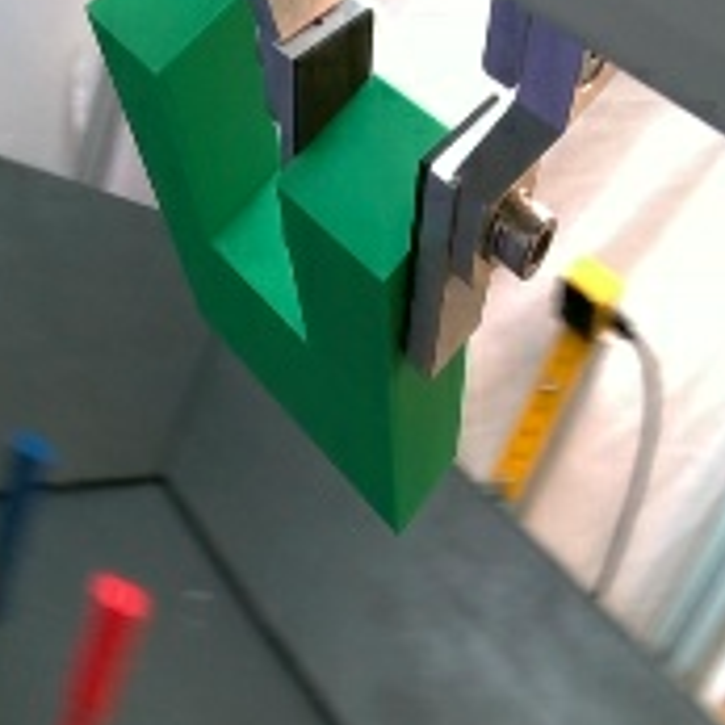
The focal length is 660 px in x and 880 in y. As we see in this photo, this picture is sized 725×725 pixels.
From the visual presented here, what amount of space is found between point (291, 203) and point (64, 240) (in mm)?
499

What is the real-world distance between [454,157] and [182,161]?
87 mm

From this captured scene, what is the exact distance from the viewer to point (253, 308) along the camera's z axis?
186 mm

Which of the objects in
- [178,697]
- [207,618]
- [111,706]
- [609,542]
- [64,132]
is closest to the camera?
[111,706]

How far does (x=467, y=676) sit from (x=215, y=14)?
0.446 m

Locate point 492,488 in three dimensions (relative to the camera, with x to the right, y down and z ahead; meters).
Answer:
(0.123, 0.090, 0.628)

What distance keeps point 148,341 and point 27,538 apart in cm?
19.4

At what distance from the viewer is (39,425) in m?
0.526

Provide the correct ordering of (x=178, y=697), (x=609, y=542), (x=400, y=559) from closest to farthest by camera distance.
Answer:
(x=178, y=697) → (x=400, y=559) → (x=609, y=542)

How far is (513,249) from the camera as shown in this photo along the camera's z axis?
0.109 m

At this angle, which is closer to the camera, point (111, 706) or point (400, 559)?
point (111, 706)

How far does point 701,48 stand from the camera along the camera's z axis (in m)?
0.067

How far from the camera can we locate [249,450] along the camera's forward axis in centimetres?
62.9

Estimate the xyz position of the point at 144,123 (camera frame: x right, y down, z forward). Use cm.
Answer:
(-5.7, -4.7, 17.3)

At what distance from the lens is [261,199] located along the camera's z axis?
19.2 cm

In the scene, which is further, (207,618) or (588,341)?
(588,341)

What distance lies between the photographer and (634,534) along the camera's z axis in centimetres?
59.1

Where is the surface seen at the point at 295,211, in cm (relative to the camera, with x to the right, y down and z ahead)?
(-1.3, -2.2, 13.2)

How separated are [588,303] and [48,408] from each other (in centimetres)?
46.2

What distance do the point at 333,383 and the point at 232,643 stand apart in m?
0.399

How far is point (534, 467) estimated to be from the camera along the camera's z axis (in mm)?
630

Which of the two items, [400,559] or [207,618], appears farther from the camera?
[400,559]

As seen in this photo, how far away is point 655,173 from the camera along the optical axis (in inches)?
24.22
